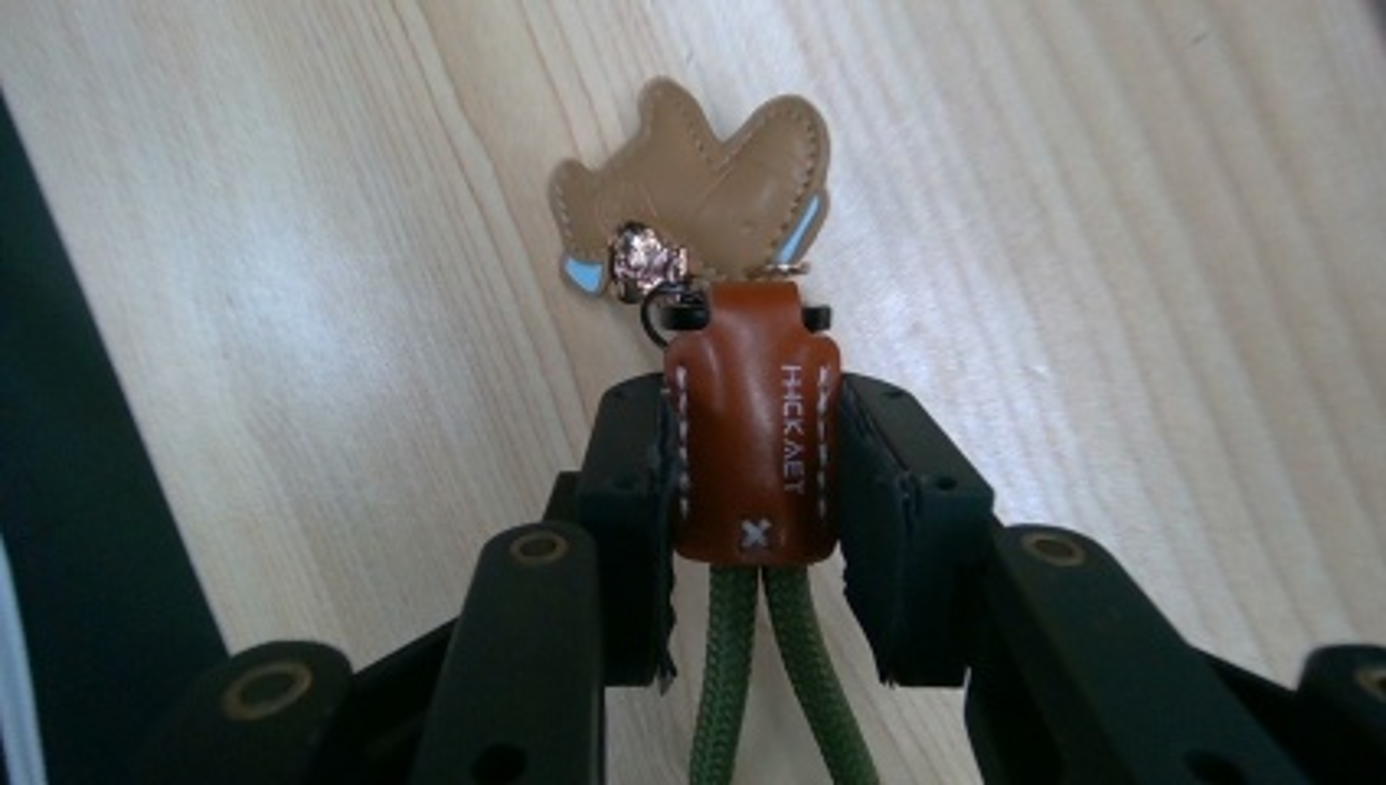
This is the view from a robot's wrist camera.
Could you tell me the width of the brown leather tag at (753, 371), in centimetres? 1.9
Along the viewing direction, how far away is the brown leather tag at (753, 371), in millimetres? 85
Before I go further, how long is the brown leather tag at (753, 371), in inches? 1.3
